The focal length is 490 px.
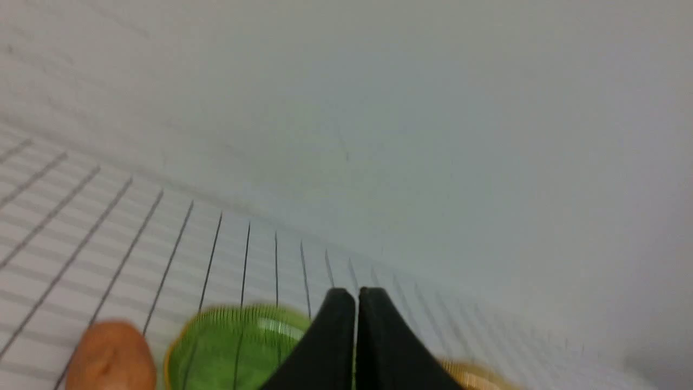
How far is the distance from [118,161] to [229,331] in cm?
39.2

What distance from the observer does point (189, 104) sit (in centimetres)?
73.3

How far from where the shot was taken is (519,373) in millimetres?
873

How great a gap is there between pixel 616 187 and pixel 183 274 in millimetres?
732

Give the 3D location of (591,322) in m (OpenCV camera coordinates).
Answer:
(0.496, 0.247, 1.004)

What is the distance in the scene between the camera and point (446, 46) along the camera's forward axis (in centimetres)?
72.1

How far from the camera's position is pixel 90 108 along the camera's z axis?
72.4 cm

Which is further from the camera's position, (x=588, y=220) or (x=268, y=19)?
(x=588, y=220)

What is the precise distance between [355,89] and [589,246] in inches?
21.14

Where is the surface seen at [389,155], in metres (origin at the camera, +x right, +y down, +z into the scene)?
(0.065, -0.074, 0.793)

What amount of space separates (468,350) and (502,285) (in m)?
0.156

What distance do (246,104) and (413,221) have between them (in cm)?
34.5

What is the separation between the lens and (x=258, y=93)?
73.1 centimetres

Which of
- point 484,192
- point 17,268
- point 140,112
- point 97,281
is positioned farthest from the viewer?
point 484,192

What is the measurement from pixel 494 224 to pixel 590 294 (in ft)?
0.916

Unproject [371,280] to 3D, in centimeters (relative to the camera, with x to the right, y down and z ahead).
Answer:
(4.0, 14.4, 88.5)

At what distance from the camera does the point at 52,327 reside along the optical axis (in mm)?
440

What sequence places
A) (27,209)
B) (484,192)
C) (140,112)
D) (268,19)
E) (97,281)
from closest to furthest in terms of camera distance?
(97,281) → (27,209) → (268,19) → (140,112) → (484,192)

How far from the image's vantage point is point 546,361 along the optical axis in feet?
3.296

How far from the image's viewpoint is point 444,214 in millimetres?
853

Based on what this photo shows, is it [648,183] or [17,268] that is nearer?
[17,268]

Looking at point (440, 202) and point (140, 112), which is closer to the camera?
point (140, 112)

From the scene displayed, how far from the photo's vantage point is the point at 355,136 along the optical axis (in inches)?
30.42
